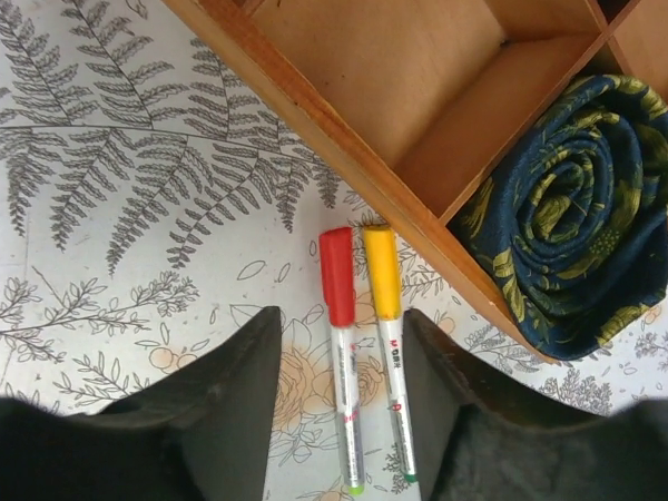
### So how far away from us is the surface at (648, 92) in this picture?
15.4 centimeters

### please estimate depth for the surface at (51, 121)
15.5 centimeters

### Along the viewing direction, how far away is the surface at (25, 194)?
15.9 centimeters

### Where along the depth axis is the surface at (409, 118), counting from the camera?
19.0 centimeters

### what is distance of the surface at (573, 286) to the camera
19.0 centimeters

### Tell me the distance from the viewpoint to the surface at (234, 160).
17.7 centimeters

